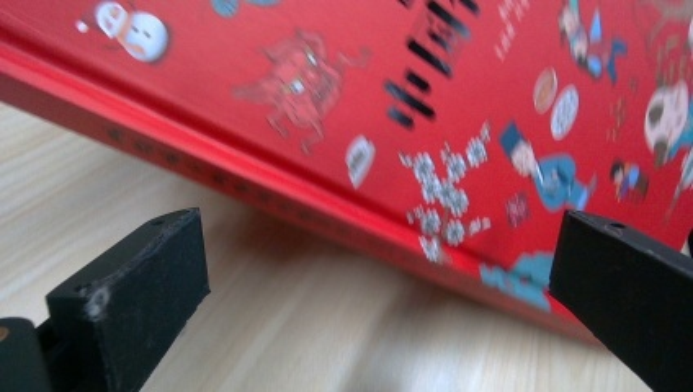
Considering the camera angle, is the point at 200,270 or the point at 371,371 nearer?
the point at 200,270

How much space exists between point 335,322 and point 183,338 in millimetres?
55

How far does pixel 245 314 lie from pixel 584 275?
0.109 m

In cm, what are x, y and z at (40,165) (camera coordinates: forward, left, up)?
(15.0, 13.0, 1.3)

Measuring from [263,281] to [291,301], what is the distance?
0.54 inches

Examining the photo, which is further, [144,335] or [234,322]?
[234,322]

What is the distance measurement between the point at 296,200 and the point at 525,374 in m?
0.124

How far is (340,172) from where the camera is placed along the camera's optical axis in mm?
95

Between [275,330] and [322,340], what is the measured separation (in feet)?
0.059

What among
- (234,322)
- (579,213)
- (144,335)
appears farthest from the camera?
(234,322)

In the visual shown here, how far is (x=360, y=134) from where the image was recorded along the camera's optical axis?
0.097 meters

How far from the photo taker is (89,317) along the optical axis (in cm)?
4.6

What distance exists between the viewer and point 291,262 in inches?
5.92

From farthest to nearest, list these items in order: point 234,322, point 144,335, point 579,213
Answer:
1. point 234,322
2. point 579,213
3. point 144,335

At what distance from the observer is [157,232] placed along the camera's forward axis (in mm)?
64

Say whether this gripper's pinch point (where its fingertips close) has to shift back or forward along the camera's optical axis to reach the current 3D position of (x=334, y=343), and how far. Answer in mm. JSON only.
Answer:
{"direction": "forward", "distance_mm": 20}

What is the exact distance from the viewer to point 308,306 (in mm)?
140

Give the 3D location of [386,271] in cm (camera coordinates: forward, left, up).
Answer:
(15.8, -1.8, -3.4)

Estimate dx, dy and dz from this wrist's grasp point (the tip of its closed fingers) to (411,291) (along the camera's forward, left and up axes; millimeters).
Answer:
(42, -19, -34)

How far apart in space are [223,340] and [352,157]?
0.269 feet

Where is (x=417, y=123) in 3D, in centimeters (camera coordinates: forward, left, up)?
(10.1, -2.0, 2.1)

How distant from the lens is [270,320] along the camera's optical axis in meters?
0.133

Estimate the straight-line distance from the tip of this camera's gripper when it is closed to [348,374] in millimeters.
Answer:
59

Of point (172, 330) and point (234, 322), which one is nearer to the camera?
point (172, 330)

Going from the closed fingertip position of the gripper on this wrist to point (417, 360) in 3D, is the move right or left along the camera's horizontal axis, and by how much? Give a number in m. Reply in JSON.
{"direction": "right", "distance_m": 0.018}

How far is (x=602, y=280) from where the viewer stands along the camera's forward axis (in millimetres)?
70

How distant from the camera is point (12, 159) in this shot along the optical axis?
0.149m
